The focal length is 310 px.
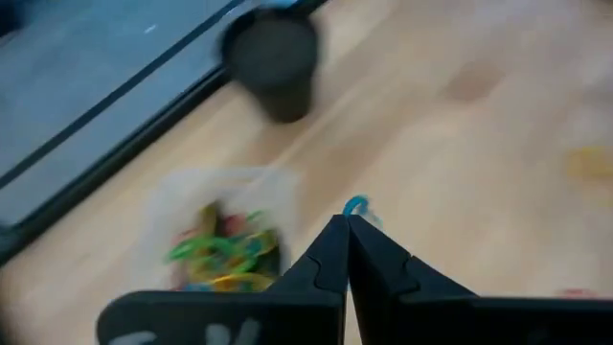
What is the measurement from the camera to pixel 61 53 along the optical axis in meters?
1.554

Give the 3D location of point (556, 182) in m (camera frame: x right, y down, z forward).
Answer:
(0.270, 0.007, 0.335)

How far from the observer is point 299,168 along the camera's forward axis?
0.377 metres

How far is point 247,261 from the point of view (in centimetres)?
29.5

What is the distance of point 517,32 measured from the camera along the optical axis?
433 millimetres

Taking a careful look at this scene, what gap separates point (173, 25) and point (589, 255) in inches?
69.92

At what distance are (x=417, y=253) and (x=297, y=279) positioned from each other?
28.6cm

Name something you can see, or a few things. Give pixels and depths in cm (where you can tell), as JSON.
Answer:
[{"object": "blue band", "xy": [355, 205]}, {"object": "bin", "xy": [225, 240], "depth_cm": 31.6}]

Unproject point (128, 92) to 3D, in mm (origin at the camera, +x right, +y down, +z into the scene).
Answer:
(-816, -378, 1391)

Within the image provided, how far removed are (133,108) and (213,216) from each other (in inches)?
48.86

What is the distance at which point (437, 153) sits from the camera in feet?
1.200

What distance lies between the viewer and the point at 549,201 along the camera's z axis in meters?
0.327

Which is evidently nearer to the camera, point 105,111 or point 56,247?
point 56,247

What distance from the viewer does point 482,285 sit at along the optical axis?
0.300 m

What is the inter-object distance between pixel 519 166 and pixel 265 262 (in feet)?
0.982

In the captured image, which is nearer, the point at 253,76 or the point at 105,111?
the point at 253,76

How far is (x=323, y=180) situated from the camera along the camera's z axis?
1.200 feet

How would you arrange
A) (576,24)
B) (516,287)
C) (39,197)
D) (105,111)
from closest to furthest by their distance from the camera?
(516,287)
(576,24)
(39,197)
(105,111)
